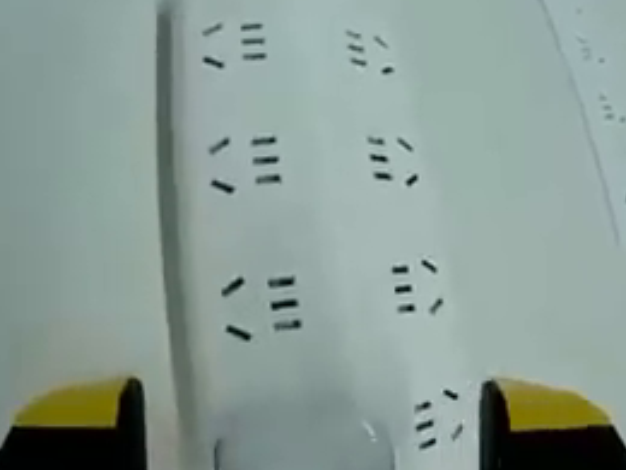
What's the range from the camera to pixel (434, 109)?
[A] 37.5 cm
[B] 63.9 cm
[C] 22.0 cm

C

is pixel (145, 141) further away than 39 cm from cam
[A] No
[B] Yes

A

For this image, determine the depth of pixel (550, 191).
[A] 45.3 cm
[B] 174.8 cm
[C] 23.0 cm
[D] 89.0 cm

C

How far do you reckon pixel (444, 290) is from pixel (251, 285)?
[A] 20.1 cm
[B] 14.0 cm
[C] 9.8 cm
[D] 6.8 cm

D

For the log: distance between pixel (319, 119) and pixel (145, 141)?
[A] 4.7 cm
[B] 7.1 cm
[C] 3.1 cm
[D] 10.9 cm

B

What's the camera's distance to pixel (251, 285)?
[A] 23.4 cm
[B] 36.8 cm
[C] 14.9 cm

C

how far is it pixel (434, 109) to pixel (550, 191)
[A] 14.8 cm
[B] 7.2 cm

B

